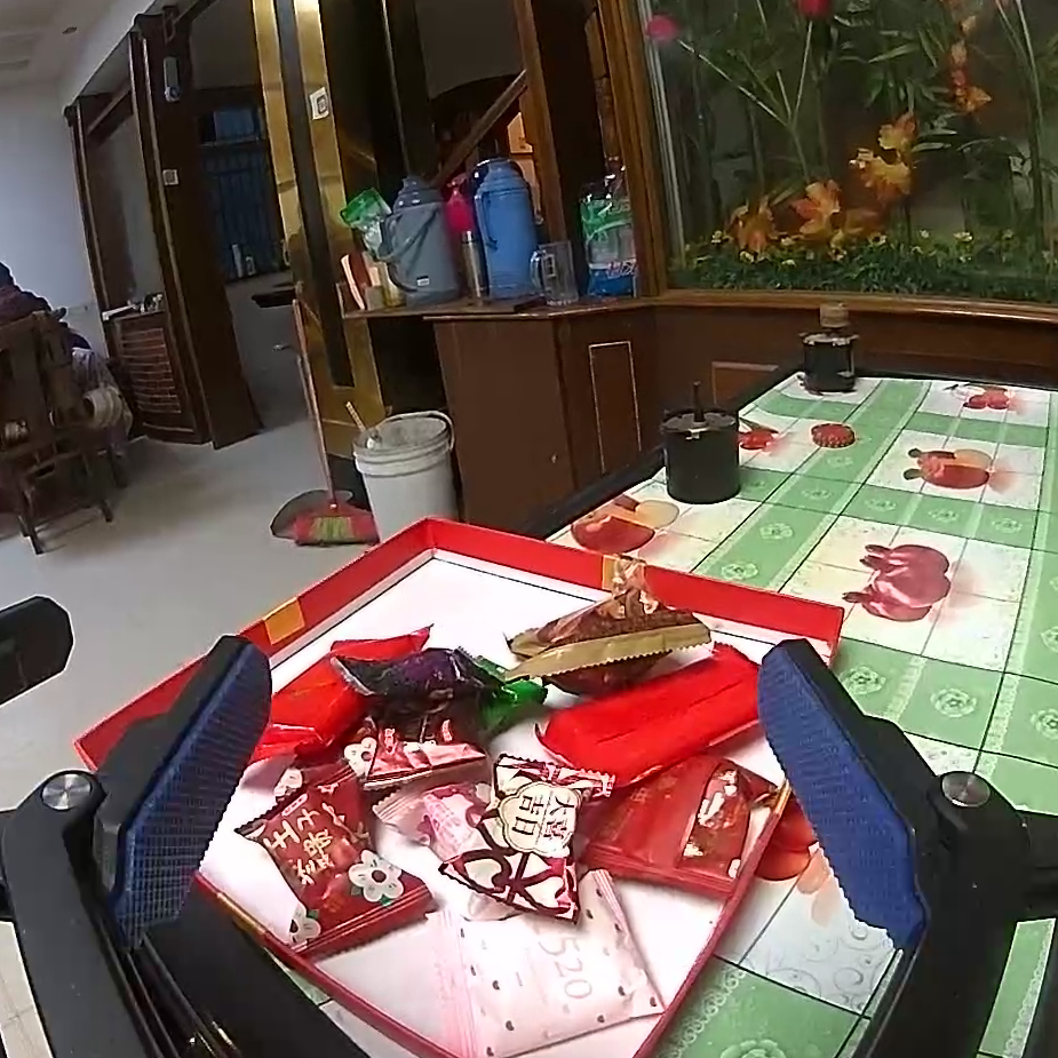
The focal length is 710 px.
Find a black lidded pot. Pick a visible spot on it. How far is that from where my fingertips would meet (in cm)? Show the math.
Where the fingertips would meet: pixel (516, 647), depth ≈ 12.9 cm
Black lidded pot: pixel (701, 456), depth ≈ 49.9 cm
Ahead = object depth - fingertip depth = 49.9 - 12.9 = 37.0 cm
Right of the fingertips ≈ 13.8 cm
Down from the fingertips ≈ -3.4 cm
Distance = sqrt(ahead^2 + right^2 + down^2) = sqrt(37.0^2 + 13.8^2 + (-3.4)^2) = 39.6 cm
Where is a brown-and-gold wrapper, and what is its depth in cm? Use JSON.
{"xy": [613, 639], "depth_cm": 27.7}
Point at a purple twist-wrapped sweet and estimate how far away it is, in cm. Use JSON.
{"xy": [419, 679], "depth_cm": 26.4}
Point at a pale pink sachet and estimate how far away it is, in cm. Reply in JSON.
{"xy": [550, 971], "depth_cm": 16.5}
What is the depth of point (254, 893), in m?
0.210
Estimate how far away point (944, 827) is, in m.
0.066
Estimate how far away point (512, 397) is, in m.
1.792
